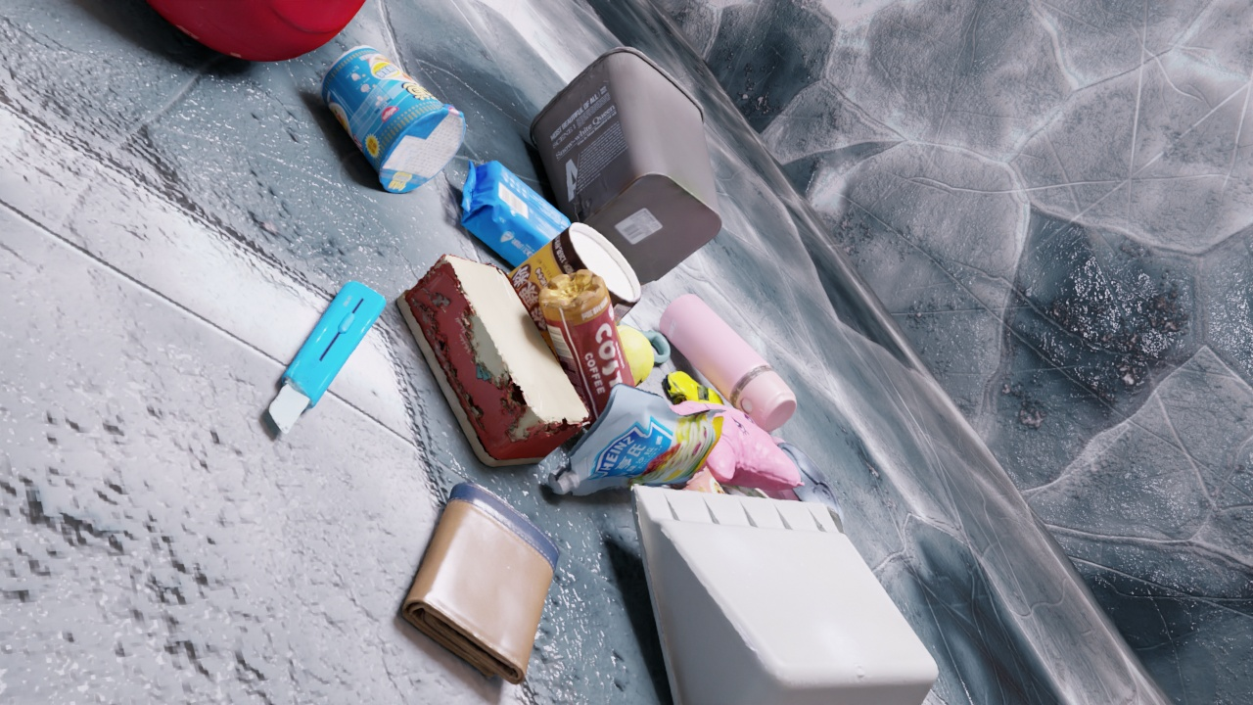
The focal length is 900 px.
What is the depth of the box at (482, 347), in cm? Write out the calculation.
Edge pixels: (433, 264), (547, 456)
True size across the view ≈ 17.8 cm
Apparent size = √((547 − 433)² + (456 − 264)²) = 223 px
Distance = focal length × true size ÷ apparent size = 900 × 17.8 ÷ 223 = 71.8 cm
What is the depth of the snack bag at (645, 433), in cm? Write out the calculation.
Edge pixels: (548, 485), (722, 418)
True size across the view ≈ 15.9 cm
Apparent size = √((722 − 548)² + (485 − 418)²) = 186 px
Distance = focal length × true size ÷ apparent size = 900 × 15.9 ÷ 186 = 76.9 cm
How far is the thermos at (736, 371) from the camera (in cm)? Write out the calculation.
Edge pixels: (668, 305), (788, 420)
True size across the view ≈ 20.1 cm
Apparent size = √((788 − 668)² + (420 − 305)²) = 166 px
Distance = focal length × true size ÷ apparent size = 900 × 20.1 ÷ 166 = 109.0 cm
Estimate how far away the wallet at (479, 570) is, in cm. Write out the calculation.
Edge pixels: (516, 509), (454, 654)
True size across the view ≈ 10.1 cm
Apparent size = √((516 − 454)² + (654 − 509)²) = 158 px
Distance = focal length × true size ÷ apparent size = 900 × 10.1 ÷ 158 = 57.5 cm
